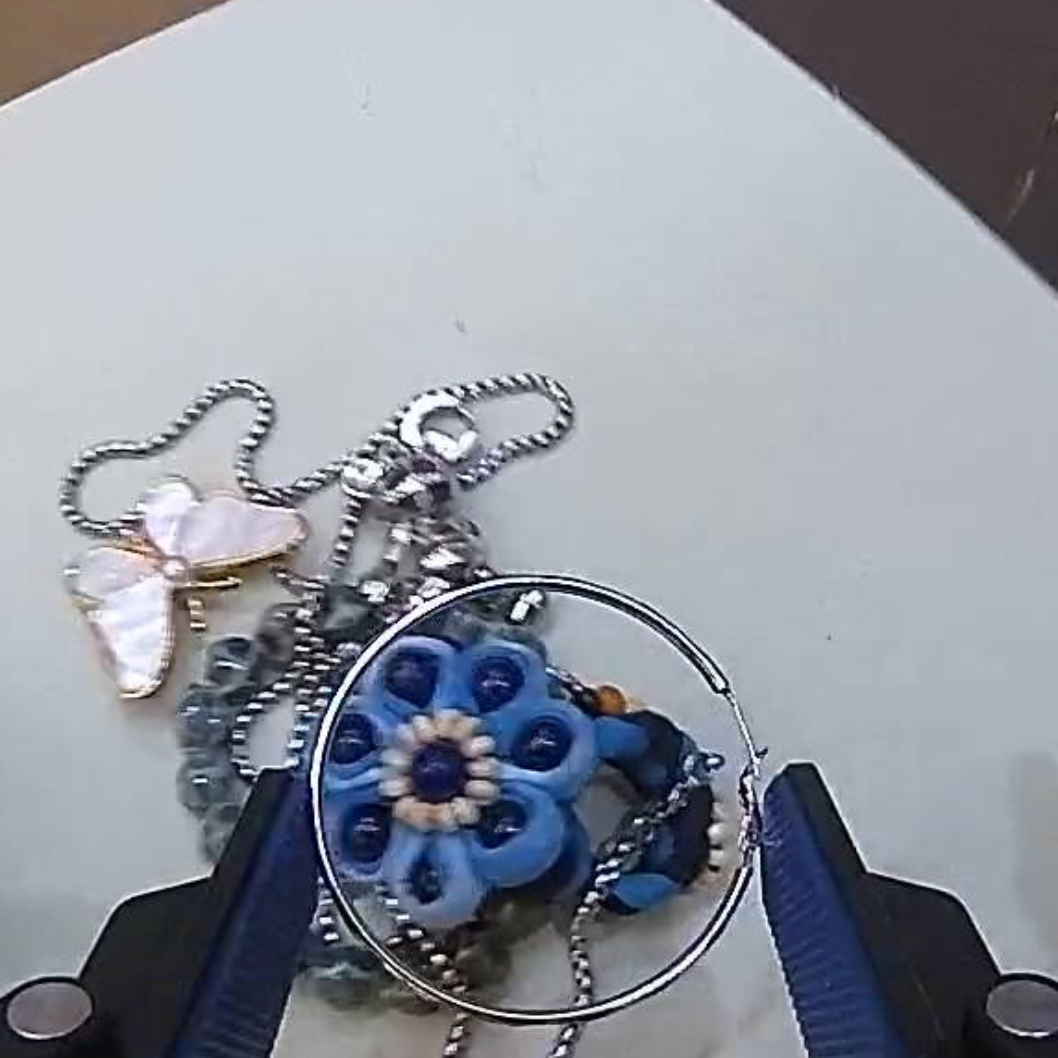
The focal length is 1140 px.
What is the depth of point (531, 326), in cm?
21.7
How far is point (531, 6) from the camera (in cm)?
26.7
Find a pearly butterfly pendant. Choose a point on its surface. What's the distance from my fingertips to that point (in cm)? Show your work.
Where the fingertips would meet: at (526, 807), depth ≈ 13.1 cm
Pearly butterfly pendant: at (185, 546), depth ≈ 19.2 cm
Ahead = object depth - fingertip depth = 19.2 - 13.1 = 6.1 cm
Right of the fingertips ≈ -5.9 cm
Down from the fingertips ≈ -2.9 cm
Distance = √(ahead² + right² + down²) = √(6.1² + (-5.9)² + (-2.9)²) = 9.0 cm
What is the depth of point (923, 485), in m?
0.198
